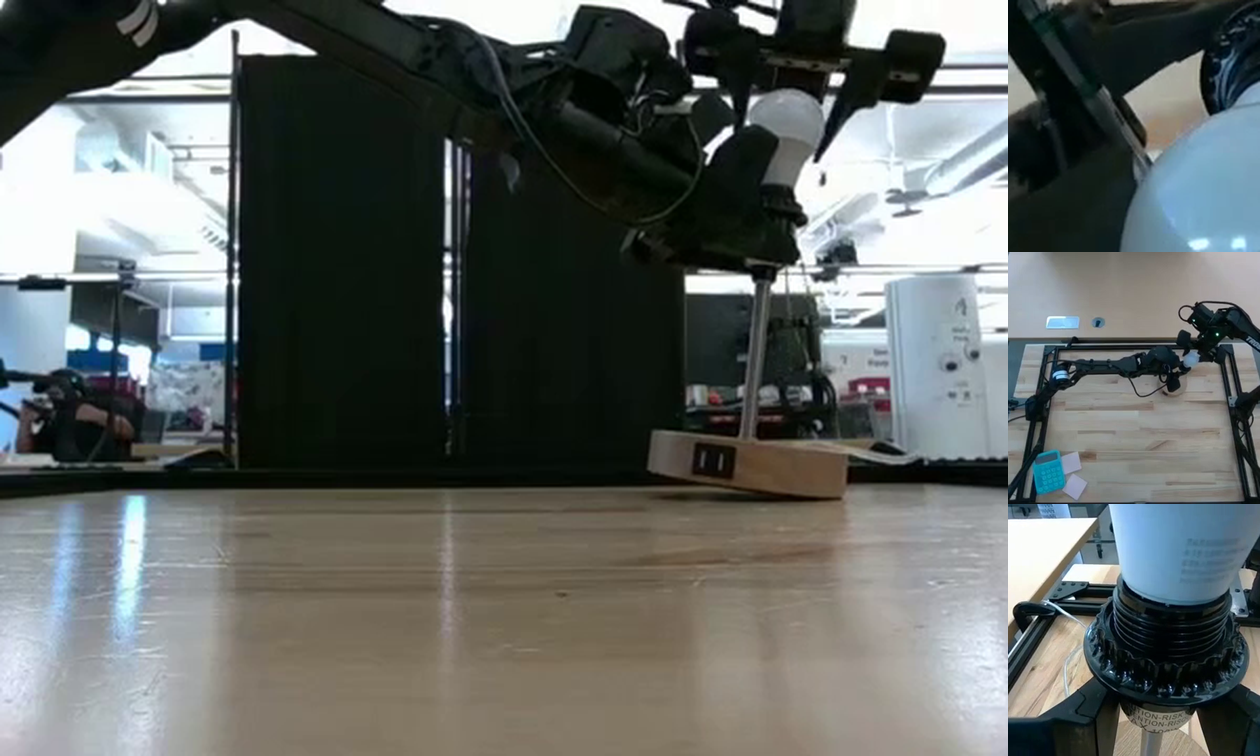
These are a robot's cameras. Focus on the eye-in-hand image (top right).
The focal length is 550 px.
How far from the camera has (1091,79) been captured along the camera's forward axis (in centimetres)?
16.6

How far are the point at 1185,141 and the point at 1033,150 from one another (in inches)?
3.23

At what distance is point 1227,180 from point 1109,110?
0.094 meters

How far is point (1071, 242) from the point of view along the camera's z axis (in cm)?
7.8

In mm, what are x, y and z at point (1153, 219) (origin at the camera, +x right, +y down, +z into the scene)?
(4, 15, 89)

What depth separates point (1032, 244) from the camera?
0.235 ft

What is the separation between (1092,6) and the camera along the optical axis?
16.2 centimetres

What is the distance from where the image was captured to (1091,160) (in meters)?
0.102

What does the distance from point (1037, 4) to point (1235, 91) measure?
62mm

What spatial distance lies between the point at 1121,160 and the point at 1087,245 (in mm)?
21

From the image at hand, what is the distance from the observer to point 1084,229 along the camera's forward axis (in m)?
0.082

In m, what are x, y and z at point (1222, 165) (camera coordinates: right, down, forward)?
(0.014, 0.006, 0.086)

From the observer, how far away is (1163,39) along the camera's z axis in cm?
16.7

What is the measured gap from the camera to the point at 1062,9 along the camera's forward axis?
0.160 m

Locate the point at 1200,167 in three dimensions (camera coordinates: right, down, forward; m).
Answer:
(0.011, 0.006, 0.088)

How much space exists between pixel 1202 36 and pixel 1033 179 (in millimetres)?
65

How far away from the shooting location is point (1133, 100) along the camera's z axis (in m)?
0.459
